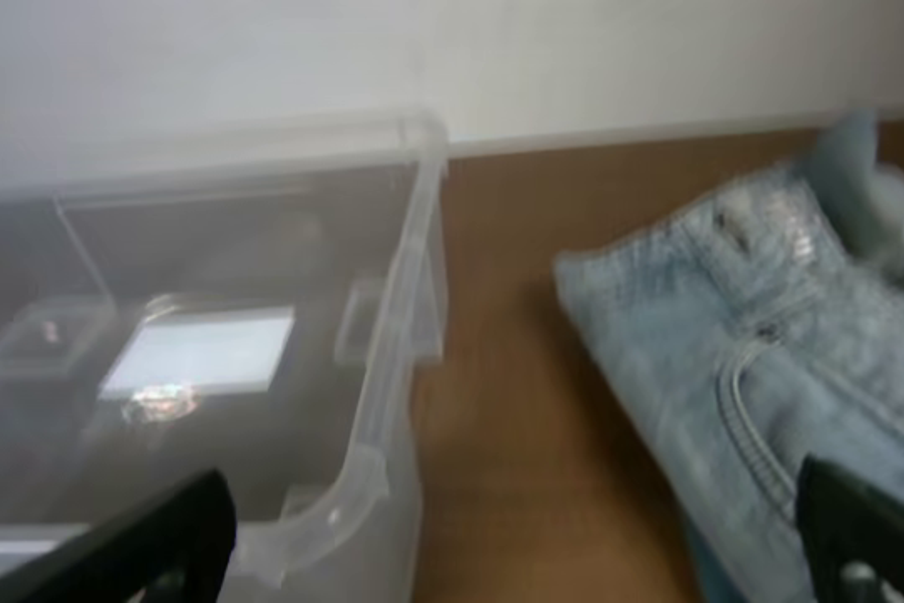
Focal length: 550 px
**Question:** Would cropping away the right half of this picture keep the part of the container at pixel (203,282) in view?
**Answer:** yes

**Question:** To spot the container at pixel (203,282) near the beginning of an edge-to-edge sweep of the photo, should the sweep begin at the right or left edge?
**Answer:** left

